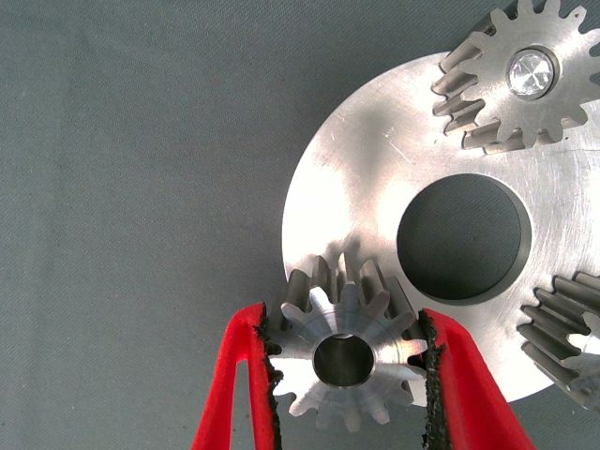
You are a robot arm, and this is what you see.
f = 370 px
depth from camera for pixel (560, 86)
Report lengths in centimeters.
The depth is 10.2 centimeters.
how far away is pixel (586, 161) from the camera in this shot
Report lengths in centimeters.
It's roughly 12.6 centimeters from the lens.
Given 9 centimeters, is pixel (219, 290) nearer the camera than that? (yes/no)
no
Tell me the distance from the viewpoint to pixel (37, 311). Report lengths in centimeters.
Its depth is about 14.8 centimeters.
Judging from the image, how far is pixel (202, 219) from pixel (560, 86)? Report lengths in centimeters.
About 12.4 centimeters, straight-line.
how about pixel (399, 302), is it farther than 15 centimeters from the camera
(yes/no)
no
